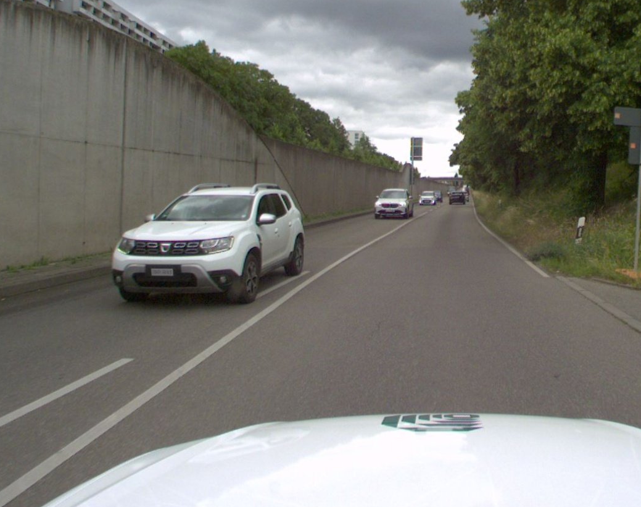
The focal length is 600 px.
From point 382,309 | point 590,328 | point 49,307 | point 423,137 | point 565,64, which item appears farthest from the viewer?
point 423,137

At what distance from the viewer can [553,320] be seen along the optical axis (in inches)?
267

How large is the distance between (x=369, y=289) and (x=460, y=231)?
12.6 metres

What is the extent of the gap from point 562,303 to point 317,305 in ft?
10.7

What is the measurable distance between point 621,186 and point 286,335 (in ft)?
51.9

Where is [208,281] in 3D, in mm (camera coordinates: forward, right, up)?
(8875, -1460, -351)

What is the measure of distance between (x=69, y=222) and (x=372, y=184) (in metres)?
34.9

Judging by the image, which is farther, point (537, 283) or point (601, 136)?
point (601, 136)

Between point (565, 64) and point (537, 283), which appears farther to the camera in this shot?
point (565, 64)

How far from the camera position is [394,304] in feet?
26.1

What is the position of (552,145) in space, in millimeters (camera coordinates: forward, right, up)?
(15769, 6581, 2968)

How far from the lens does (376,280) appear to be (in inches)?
402

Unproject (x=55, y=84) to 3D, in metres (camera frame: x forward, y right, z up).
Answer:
(11.64, -4.68, 3.08)

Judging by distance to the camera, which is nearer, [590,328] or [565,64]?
[590,328]

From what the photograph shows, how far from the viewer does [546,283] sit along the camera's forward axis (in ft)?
30.3

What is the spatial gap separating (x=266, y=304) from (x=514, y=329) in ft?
11.1

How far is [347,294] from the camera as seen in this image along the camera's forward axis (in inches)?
353

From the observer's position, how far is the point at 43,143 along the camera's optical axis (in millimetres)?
11475

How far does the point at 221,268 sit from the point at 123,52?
7.18 metres

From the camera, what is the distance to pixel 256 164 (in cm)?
2171

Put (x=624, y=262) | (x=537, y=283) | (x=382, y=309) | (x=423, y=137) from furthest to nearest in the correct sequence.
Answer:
(x=423, y=137), (x=624, y=262), (x=537, y=283), (x=382, y=309)

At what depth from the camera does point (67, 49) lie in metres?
11.8

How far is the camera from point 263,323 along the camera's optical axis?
7257mm
